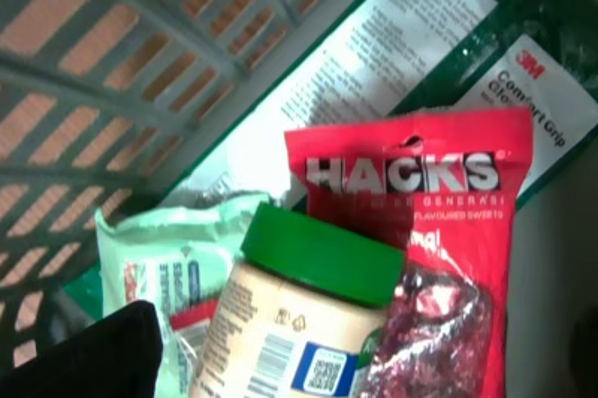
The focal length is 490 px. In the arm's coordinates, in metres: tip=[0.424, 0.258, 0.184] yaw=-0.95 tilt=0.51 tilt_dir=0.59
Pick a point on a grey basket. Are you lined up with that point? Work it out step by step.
Grey basket: pixel (100, 12)
Going straight down, the gripper lands at: (355, 260)
Gap right in the image ≈ -0.073 m
Gap up in the image ≈ 0.075 m
Image right, in the arm's axes = (cos(yaw), sin(yaw)) = (cos(-0.95), sin(-0.95)) = (0.582, -0.813)
Image up, in the arm's axes = (-sin(yaw), cos(yaw)) = (0.813, 0.582)
Move = gap right × image right + gap up × image up = -0.073 × (0.582, -0.813) + 0.075 × (0.813, 0.582) = (0.018, 0.103) m
New position = tip + move = (0.424, 0.258) + (0.018, 0.103) = (0.442, 0.361) m
Distance to move = √(0.018² + 0.103²) = 0.105 m
Lined up (within 0.02 m)? 0.105 ≥ 0.02, so no
